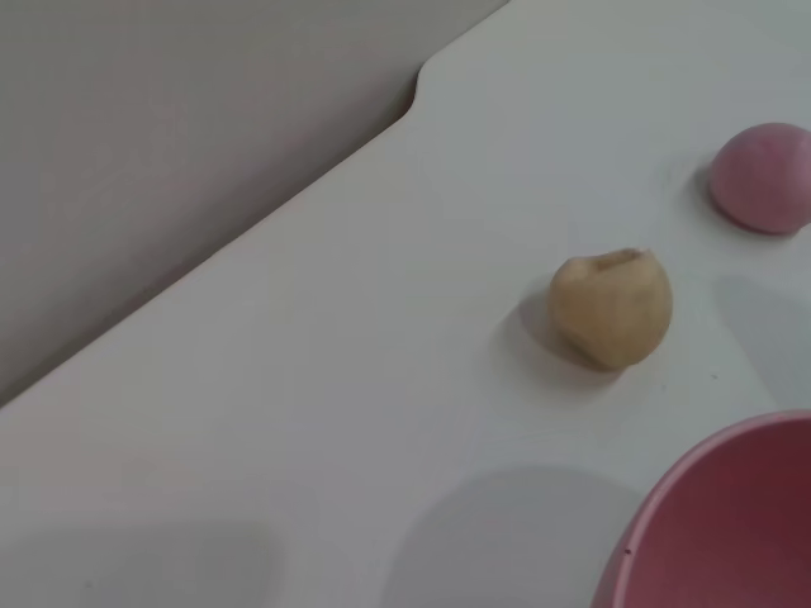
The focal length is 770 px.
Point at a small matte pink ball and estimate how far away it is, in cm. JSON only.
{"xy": [763, 176], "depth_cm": 42.1}
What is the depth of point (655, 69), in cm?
52.7
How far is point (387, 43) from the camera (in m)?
0.46
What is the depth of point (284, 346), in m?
0.37
